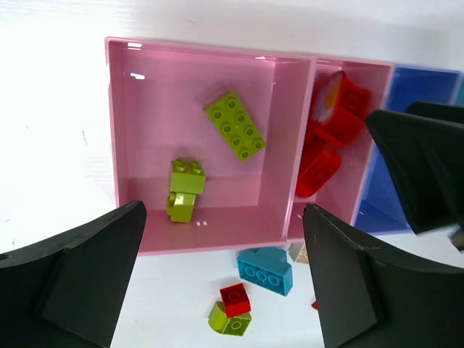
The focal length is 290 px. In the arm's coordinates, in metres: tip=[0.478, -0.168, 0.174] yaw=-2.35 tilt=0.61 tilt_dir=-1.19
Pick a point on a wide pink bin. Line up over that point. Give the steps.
Wide pink bin: at (163, 83)
Spot straight below the gripper: (186, 146)
Gap right in the picture: about -0.018 m
Gap up in the picture: about 0.061 m
Picture right, in the arm's axes = (cos(yaw), sin(yaw)) = (cos(-2.35), sin(-2.35)) = (-0.703, -0.711)
Picture up, in the arm's axes = (-sin(yaw), cos(yaw)) = (0.711, -0.703)
Move = gap right * picture right + gap up * picture up = -0.018 * (-0.703, -0.711) + 0.061 * (0.711, -0.703) = (0.056, -0.030) m
New position = tip + move = (0.478, -0.168) + (0.056, -0.030) = (0.534, -0.198) m
Distance to move = sqrt(0.056^2 + (-0.030)^2) = 0.064 m
Lined up already (within 0.02 m)? 0.064 >= 0.02, so no
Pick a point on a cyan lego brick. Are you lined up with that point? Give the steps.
Cyan lego brick: at (264, 267)
Spot straight below the gripper: (186, 146)
Gap right in the picture: about 0.078 m
Gap up in the picture: about -0.136 m
Picture right, in the arm's axes = (cos(yaw), sin(yaw)) = (cos(-2.35), sin(-2.35)) = (-0.703, -0.711)
Picture up, in the arm's axes = (-sin(yaw), cos(yaw)) = (0.711, -0.703)
Move = gap right * picture right + gap up * picture up = 0.078 * (-0.703, -0.711) + (-0.136) * (0.711, -0.703) = (-0.152, 0.040) m
New position = tip + move = (0.478, -0.168) + (-0.152, 0.040) = (0.326, -0.128) m
Distance to move = sqrt((-0.152)^2 + 0.040^2) = 0.157 m
Lined up (within 0.02 m)? 0.157 >= 0.02, so no
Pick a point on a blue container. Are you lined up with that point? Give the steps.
Blue container: at (380, 215)
Spot straight below the gripper: (186, 146)
Gap right in the picture: about 0.219 m
Gap up in the picture: about -0.086 m
Picture right, in the arm's axes = (cos(yaw), sin(yaw)) = (cos(-2.35), sin(-2.35)) = (-0.703, -0.711)
Picture up, in the arm's axes = (-sin(yaw), cos(yaw)) = (0.711, -0.703)
Move = gap right * picture right + gap up * picture up = 0.219 * (-0.703, -0.711) + (-0.086) * (0.711, -0.703) = (-0.215, -0.095) m
New position = tip + move = (0.478, -0.168) + (-0.215, -0.095) = (0.263, -0.263) m
Distance to move = sqrt((-0.215)^2 + (-0.095)^2) = 0.235 m
Lined up (within 0.02 m)? 0.235 >= 0.02, so no
